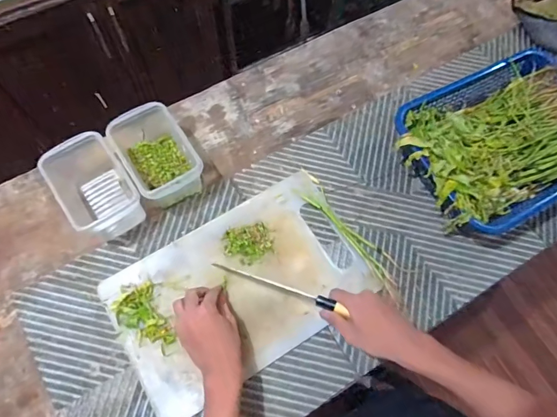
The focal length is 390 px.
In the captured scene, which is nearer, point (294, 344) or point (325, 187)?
point (294, 344)

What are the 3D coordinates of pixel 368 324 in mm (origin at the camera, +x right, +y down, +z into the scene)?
(123, 158, 528)

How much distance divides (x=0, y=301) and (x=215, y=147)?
440mm

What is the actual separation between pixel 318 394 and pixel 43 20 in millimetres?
1167

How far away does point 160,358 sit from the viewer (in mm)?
589

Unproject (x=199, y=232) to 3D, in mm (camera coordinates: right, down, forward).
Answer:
(-132, 42, 666)

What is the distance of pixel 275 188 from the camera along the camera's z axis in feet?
2.29

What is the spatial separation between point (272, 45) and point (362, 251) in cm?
102.0

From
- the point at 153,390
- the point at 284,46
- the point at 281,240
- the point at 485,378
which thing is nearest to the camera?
the point at 485,378

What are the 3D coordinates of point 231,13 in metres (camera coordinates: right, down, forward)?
(-0.153, -0.636, 1.307)

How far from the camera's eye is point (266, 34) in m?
1.40

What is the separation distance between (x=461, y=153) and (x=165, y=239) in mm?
507

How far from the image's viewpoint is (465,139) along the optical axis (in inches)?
27.12

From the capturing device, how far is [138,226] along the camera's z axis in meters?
0.67

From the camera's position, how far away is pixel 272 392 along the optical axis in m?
0.58

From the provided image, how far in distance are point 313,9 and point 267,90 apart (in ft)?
3.10

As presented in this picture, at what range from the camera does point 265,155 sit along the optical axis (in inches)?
28.95

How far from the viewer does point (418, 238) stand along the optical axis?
67.4 centimetres

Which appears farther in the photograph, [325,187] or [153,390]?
[325,187]

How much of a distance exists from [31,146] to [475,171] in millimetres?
1273

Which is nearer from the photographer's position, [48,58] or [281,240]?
[281,240]

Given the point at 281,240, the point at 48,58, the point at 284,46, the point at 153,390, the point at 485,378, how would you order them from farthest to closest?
the point at 284,46, the point at 48,58, the point at 281,240, the point at 153,390, the point at 485,378

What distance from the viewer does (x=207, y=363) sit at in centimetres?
51.7
